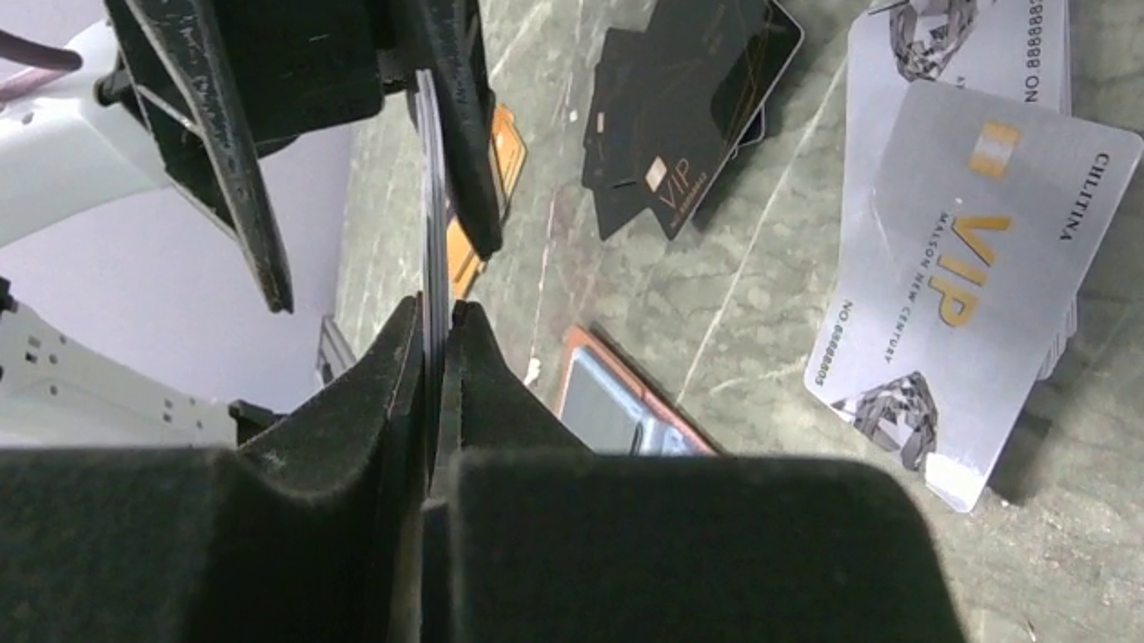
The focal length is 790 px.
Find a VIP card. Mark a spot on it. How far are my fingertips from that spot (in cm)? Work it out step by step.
Where the fingertips would meet: at (445, 315), depth ≈ 14.9 cm
VIP card: at (1003, 175), depth ≈ 16.5 cm
Forward = object depth - fingertip depth = 16.5 - 14.9 = 1.6 cm
Right of the fingertips ≈ 11.7 cm
Down from the fingertips ≈ -2.7 cm
Straight-line distance = sqrt(forward^2 + right^2 + down^2) = sqrt(1.6^2 + 11.7^2 + (-2.7)^2) = 12.1 cm
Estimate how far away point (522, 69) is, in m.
0.435
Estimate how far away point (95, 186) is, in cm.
32.7
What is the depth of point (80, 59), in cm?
31.6
